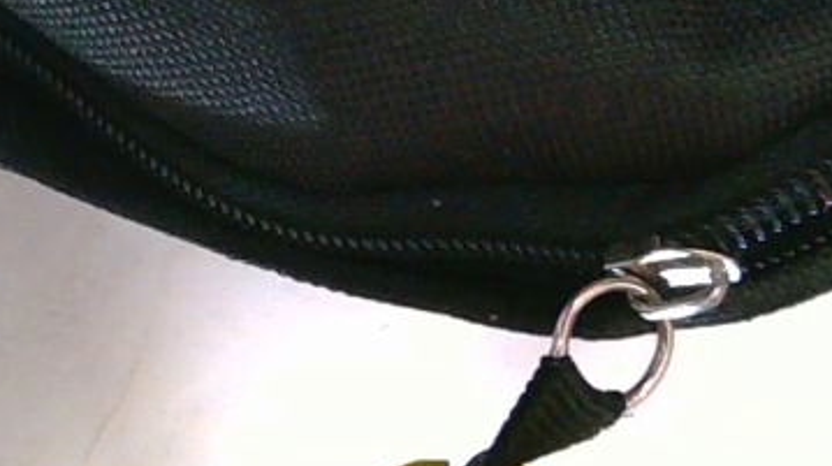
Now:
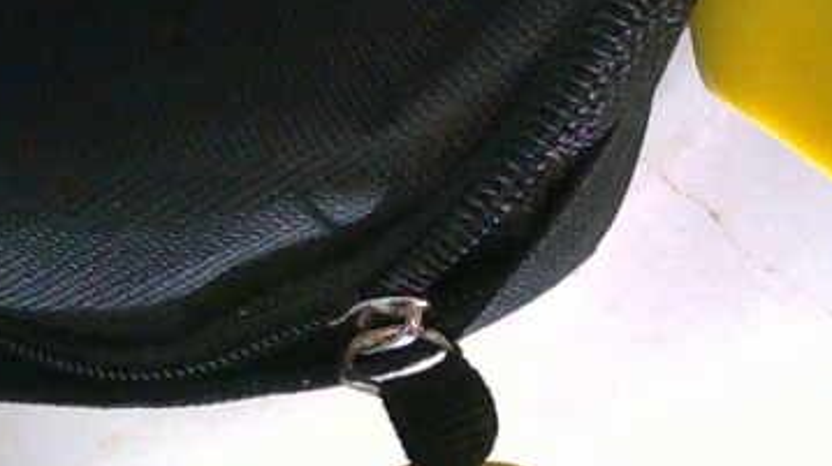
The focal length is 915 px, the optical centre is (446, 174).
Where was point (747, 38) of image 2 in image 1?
moved
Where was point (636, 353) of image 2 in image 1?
hidden
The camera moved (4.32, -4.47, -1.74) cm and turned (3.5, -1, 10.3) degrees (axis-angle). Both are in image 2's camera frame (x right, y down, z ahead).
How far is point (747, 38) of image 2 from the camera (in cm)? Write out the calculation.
Same point in image 1: it moved, so can't triangulate
Depth by eye: about 8.8 cm
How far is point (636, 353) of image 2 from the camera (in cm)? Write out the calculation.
Same point in image 1: hidden, so can't triangulate
Depth by eye: about 23.0 cm
